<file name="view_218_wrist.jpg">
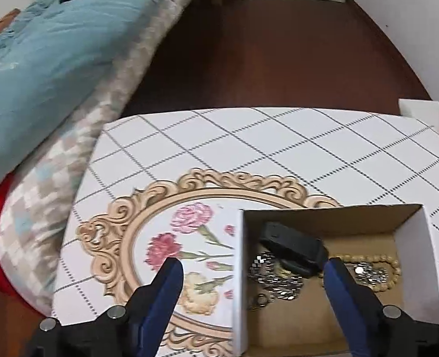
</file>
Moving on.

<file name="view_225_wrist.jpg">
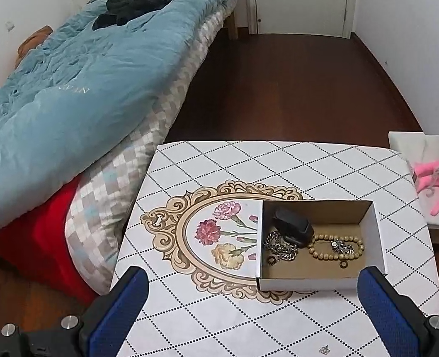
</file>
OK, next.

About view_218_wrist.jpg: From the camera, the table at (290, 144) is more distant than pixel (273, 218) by 11 centimetres.
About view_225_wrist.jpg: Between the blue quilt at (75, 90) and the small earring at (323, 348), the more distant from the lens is the blue quilt.
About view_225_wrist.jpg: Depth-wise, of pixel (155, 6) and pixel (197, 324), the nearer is pixel (197, 324).
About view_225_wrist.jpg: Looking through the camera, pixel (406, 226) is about 36 centimetres away.
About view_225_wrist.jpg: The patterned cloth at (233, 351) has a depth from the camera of 30 centimetres.
